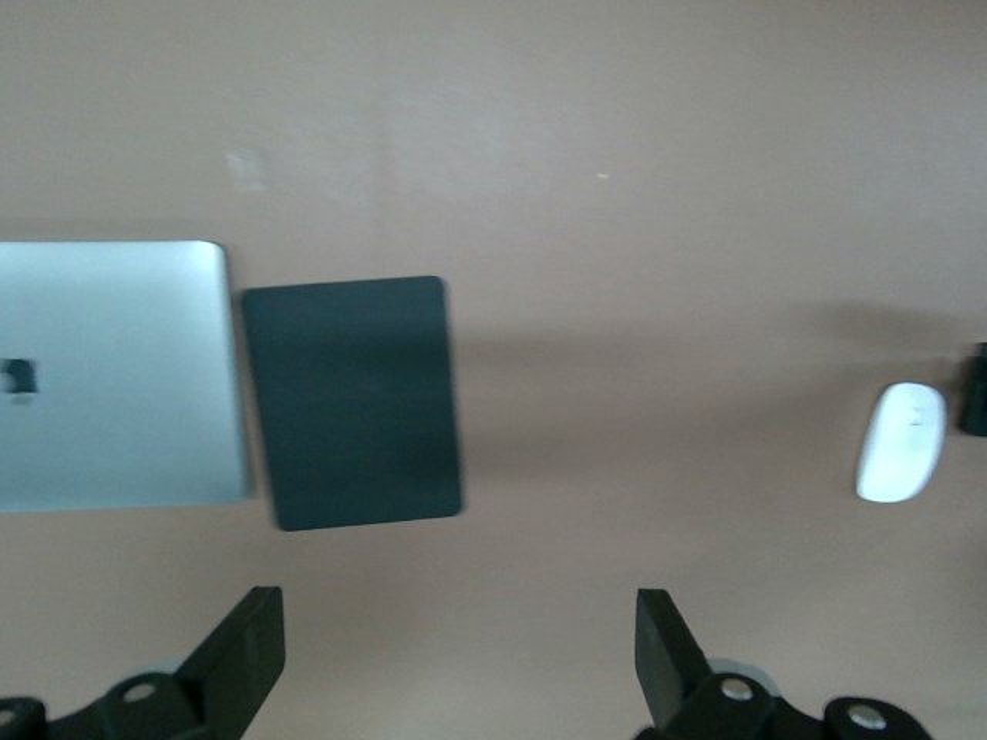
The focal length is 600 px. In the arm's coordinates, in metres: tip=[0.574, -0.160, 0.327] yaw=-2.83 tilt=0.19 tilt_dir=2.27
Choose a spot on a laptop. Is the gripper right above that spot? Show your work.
Laptop: pixel (121, 396)
Where the gripper would land: (455, 347)
Error right in the picture ≈ -0.260 m
Error up in the picture ≈ -0.025 m
Picture right, in the arm's axes = (cos(yaw), sin(yaw)) = (cos(-2.83), sin(-2.83)) = (-0.952, -0.307)
Picture up, in the arm's axes = (-sin(yaw), cos(yaw)) = (0.307, -0.952)
Move = error right · picture right + error up · picture up = -0.260 · (-0.952, -0.307) + (-0.025) · (0.307, -0.952) = (0.240, 0.104) m
Target = tip + move = (0.574, -0.160) + (0.240, 0.104) = (0.814, -0.056) m
Distance to move = √(0.240² + 0.104²) = 0.262 m
Lined up (within 0.02 m)? 0.262 ≥ 0.02, so no
